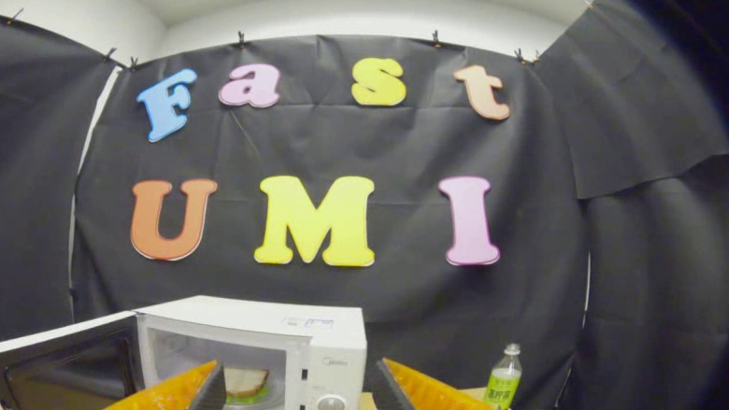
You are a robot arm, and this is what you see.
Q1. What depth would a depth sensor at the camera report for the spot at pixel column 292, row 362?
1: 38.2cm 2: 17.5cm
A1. 1

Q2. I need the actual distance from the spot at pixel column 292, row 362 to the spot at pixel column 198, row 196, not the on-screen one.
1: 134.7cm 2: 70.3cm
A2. 2

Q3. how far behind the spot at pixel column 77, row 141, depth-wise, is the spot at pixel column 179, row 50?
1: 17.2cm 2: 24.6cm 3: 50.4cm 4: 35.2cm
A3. 4

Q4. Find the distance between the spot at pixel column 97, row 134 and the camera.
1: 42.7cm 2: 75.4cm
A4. 2

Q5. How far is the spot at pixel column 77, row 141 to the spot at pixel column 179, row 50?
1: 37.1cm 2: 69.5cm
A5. 2

